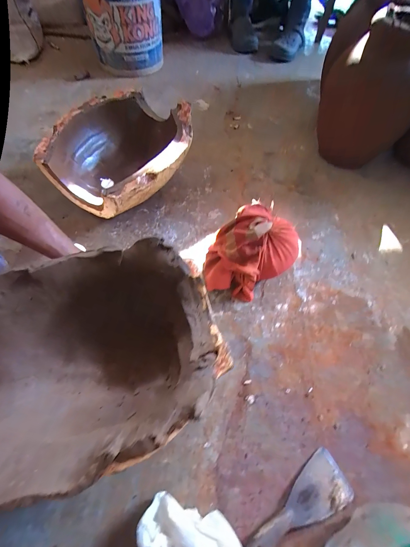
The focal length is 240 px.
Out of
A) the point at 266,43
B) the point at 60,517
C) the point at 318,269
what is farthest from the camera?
the point at 266,43

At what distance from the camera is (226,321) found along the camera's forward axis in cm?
50.6

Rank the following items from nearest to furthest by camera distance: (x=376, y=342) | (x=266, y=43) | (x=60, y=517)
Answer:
(x=60, y=517), (x=376, y=342), (x=266, y=43)

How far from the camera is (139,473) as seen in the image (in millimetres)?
373

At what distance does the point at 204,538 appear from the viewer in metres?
0.31

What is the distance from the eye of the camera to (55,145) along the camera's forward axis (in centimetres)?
54.4

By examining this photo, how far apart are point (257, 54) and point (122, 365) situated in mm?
1455

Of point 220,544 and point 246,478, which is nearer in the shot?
point 220,544

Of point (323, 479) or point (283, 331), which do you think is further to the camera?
point (283, 331)

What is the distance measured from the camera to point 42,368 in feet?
1.28

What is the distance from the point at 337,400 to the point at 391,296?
0.913 feet

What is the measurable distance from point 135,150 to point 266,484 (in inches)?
31.51

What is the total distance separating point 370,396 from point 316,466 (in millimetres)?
161

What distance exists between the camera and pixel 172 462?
1.265 feet

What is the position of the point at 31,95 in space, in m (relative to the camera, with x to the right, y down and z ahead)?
(-0.611, -0.627, 0.848)

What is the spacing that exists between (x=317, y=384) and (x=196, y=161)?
69.3cm

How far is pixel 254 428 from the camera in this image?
0.41 metres

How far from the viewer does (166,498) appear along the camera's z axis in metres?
0.35

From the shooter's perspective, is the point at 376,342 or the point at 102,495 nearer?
the point at 102,495

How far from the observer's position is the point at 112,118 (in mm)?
645

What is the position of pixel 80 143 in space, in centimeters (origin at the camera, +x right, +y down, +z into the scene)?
(-31.1, -32.3, 59.8)

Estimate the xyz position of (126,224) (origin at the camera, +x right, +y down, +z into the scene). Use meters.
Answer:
(-0.200, -0.125, 0.612)

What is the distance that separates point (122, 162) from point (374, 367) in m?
0.77
